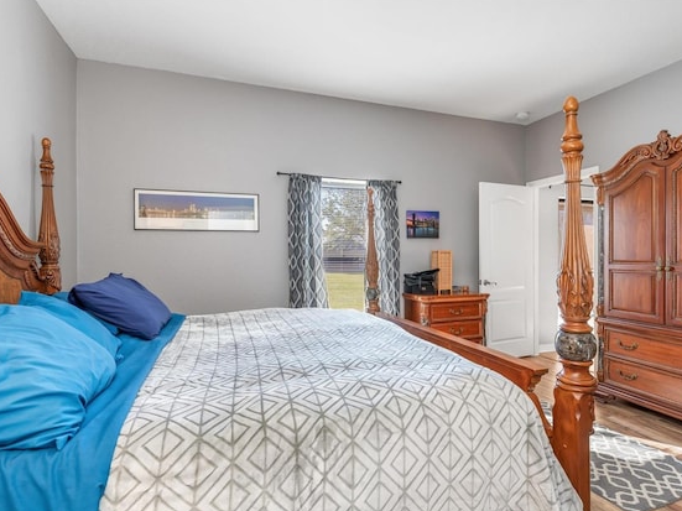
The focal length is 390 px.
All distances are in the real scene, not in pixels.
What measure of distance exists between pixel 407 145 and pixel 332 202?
1.06 meters

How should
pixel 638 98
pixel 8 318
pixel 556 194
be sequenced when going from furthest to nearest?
pixel 556 194, pixel 638 98, pixel 8 318

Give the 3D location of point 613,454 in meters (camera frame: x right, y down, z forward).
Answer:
(1.63, 1.19, 2.27)

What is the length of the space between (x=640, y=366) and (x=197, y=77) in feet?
14.3

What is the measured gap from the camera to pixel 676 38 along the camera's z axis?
2802 millimetres

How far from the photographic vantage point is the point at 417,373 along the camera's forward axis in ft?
4.68

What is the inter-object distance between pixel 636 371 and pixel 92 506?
3419mm

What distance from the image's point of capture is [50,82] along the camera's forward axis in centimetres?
281

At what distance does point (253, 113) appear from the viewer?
12.4ft

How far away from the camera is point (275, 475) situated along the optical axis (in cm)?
109

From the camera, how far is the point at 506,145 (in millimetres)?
4727

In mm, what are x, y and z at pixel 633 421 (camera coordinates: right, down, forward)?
(2109, 1197, 2732)

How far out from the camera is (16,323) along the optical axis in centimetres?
133

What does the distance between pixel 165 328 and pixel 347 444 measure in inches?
65.1

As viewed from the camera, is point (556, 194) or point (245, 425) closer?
point (245, 425)

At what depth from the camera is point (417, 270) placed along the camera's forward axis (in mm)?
4352

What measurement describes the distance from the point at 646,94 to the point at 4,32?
4.67 meters

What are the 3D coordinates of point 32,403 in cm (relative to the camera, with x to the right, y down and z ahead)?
(-78, 38, 105)

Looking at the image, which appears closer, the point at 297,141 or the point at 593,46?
the point at 593,46

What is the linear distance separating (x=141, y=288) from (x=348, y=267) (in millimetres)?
2140

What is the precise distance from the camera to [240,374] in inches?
58.6

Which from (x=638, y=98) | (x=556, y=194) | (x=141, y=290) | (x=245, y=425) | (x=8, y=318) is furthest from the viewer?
(x=556, y=194)
